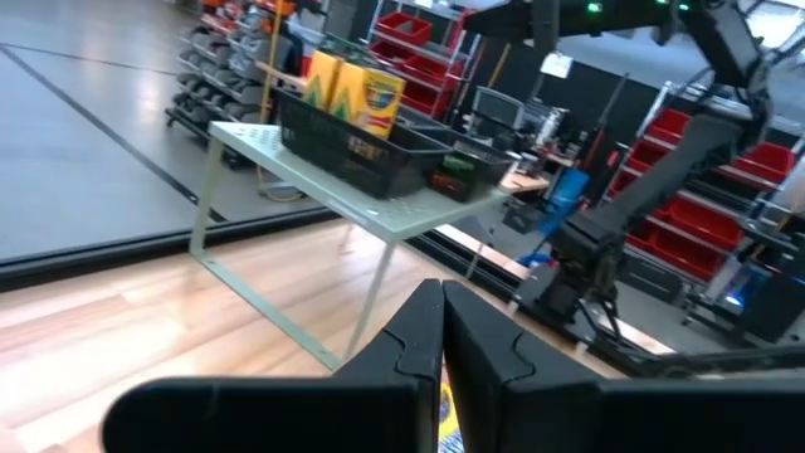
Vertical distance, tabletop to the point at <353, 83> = 234 millimeters
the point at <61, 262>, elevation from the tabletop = 16 millimeters
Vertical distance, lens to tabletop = 273 millimeters
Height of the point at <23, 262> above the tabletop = 17 millimeters
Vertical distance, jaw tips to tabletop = 219 millimeters
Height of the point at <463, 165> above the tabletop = 190 millimeters
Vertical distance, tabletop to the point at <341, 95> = 220 millimeters
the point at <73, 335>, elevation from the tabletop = 0 millimeters
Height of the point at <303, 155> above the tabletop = 155 millimeters
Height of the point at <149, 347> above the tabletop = 0 millimeters
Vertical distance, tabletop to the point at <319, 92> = 214 millimeters
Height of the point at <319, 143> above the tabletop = 174 millimeters
